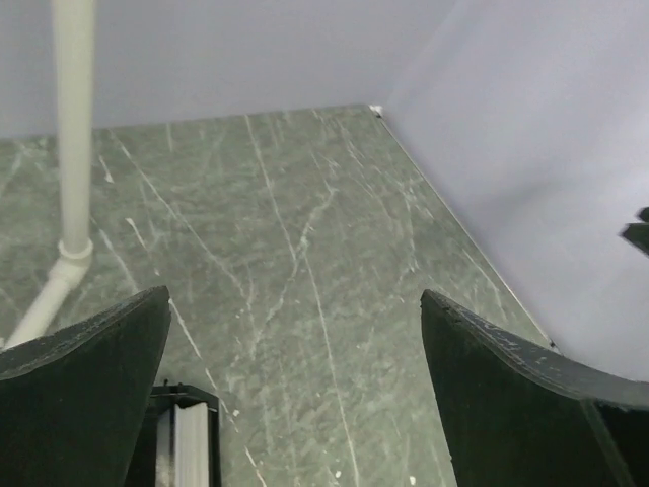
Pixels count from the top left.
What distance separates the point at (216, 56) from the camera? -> 65.0 cm
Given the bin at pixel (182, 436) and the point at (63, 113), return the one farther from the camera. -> the bin at pixel (182, 436)
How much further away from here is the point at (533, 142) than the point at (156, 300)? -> 67.5 cm
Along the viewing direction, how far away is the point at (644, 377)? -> 79.4 cm
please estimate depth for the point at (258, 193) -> 70.2 cm
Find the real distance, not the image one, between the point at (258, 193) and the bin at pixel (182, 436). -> 39.5 cm
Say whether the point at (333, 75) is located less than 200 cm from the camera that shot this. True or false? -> true
